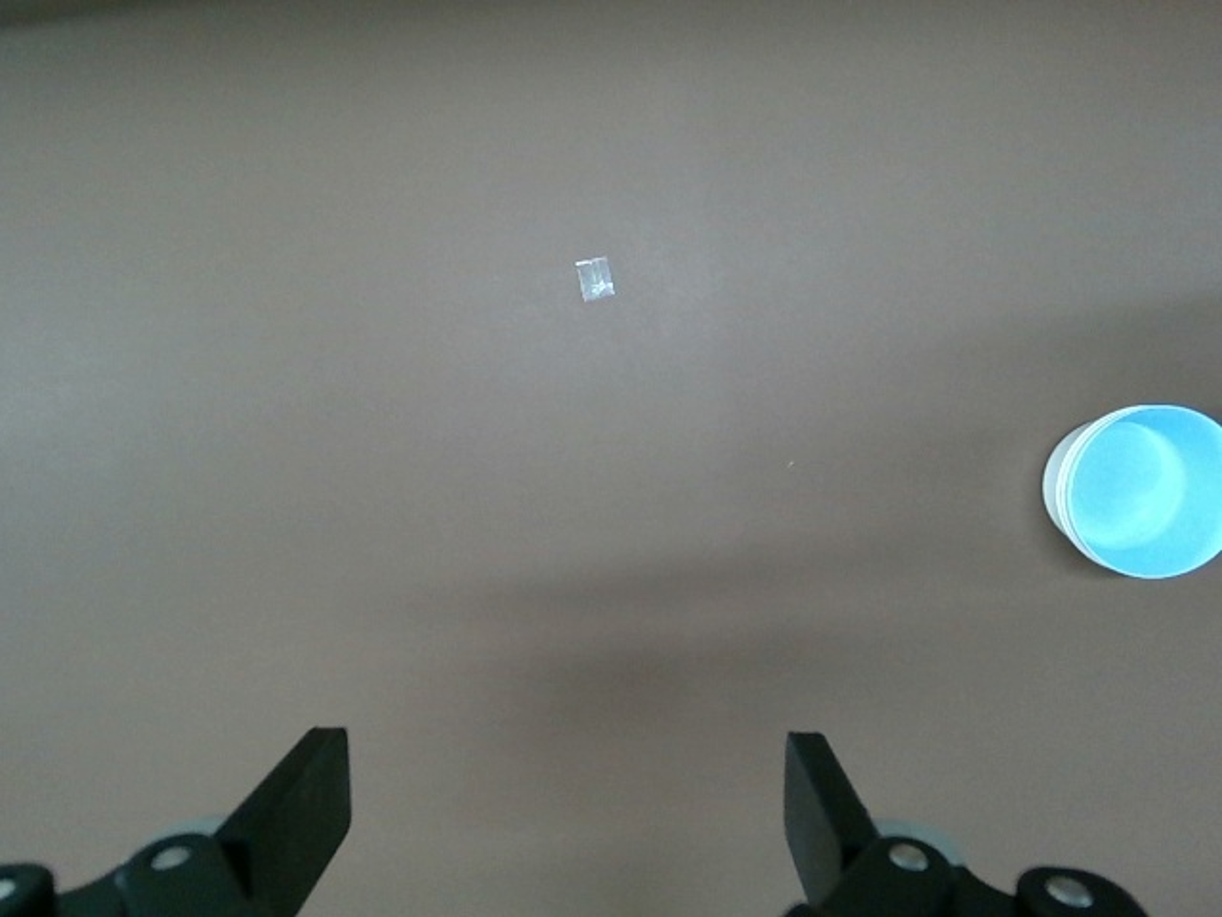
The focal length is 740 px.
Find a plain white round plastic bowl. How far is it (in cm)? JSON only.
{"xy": [1135, 476], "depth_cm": 55.2}
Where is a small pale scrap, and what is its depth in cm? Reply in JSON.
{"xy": [592, 272], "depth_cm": 56.4}
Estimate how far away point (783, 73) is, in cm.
54.2
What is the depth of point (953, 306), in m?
0.551
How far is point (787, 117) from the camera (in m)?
0.545
